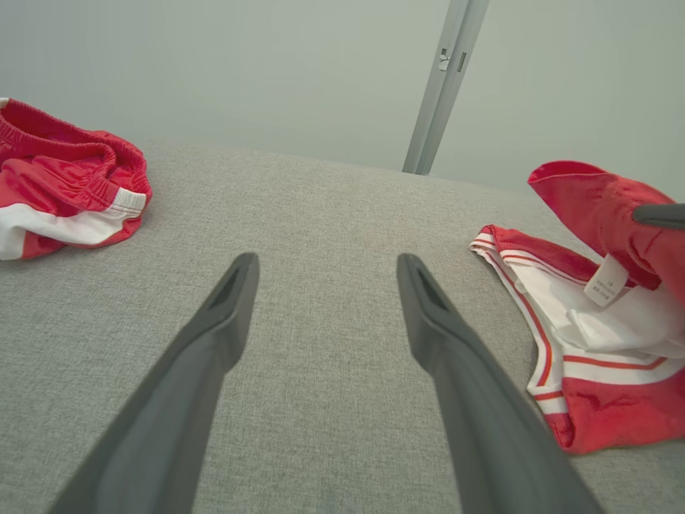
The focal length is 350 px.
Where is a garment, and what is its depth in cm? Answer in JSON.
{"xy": [42, 190], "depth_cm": 25.9}
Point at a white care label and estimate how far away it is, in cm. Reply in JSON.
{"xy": [606, 283], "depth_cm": 23.1}
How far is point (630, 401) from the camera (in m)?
0.204
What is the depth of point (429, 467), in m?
0.181
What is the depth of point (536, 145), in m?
0.762
